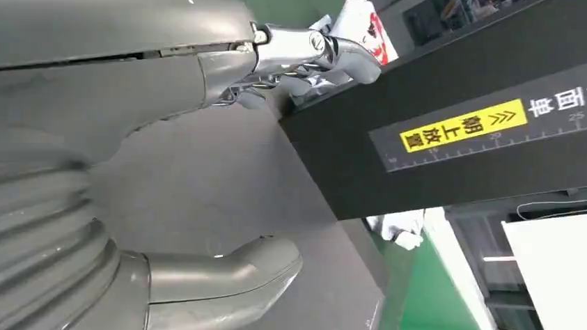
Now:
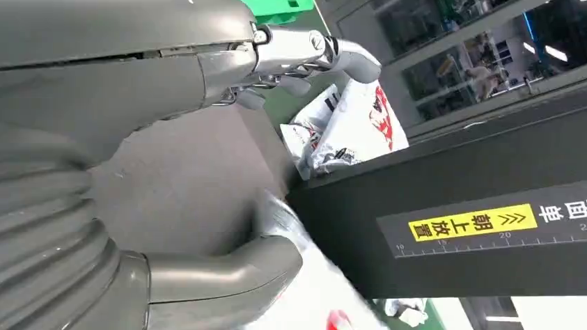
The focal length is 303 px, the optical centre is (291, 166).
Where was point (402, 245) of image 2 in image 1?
[395, 158]
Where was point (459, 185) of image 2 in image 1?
[450, 87]
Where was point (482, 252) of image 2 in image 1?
[472, 156]
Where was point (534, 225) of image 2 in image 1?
[524, 121]
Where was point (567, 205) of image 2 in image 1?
[558, 95]
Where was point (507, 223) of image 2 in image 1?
[498, 122]
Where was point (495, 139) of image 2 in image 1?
[487, 30]
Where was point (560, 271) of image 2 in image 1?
[547, 166]
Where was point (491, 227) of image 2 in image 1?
[481, 129]
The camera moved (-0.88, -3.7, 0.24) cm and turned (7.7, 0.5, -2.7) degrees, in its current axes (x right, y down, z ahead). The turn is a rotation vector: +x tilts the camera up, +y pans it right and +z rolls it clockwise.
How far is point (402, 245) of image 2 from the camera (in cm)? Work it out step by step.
In image 1: (395, 158)
Lens distortion: small
Corrected for the turn = (395, 158) rotated by (-7.7, -0.5, 2.7) degrees = (392, 204)
Disparity in y = 204 − 245 = -41 px
Pixels from centre = 204 − 166 = 38 px
Depth = (focal length × move down − pixels from centre × move ahead) ÷ disparity = (303 × (-3.7) − 38 × 0.24) ÷ (-41) = (-1121.1 − 9.12) ÷ (-41) = -1130.22 ÷ (-41) = 27.6 cm
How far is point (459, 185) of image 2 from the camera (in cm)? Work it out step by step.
In image 1: (450, 87)
Lens distortion: small
Corrected for the turn = (450, 87) rotated by (-7.7, -0.5, 2.7) degrees = (445, 137)
Disparity in y = 137 − 185 = -48 px
Pixels from centre = 137 − 166 = -29 px
Depth = (focal length × move down − pixels from centre × move ahead) ÷ disparity = (303 × (-3.7) − (-29) × 0.24) ÷ (-48) = (-1121.1 − (-6.96)) ÷ (-48) = -1114.14 ÷ (-48) = 23.2 cm
